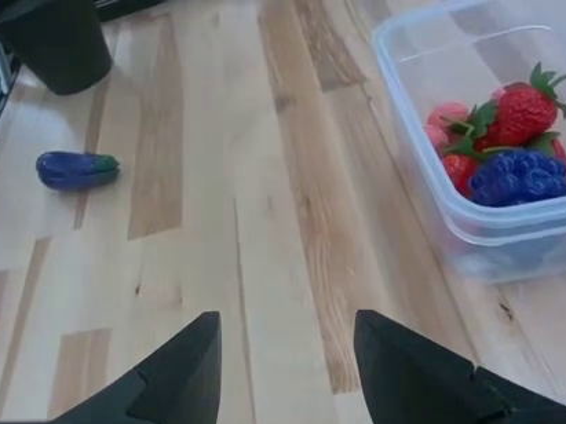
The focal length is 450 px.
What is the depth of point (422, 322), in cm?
25.2
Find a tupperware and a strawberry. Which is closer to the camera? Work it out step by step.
Tupperware: pixel (457, 47), depth: about 29.6 cm
Strawberry: pixel (530, 103), depth: about 25.3 cm
Compare the depths: 25.3 < 29.6
Closer to the camera: strawberry
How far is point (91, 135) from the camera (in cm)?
45.1
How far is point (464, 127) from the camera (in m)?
0.293
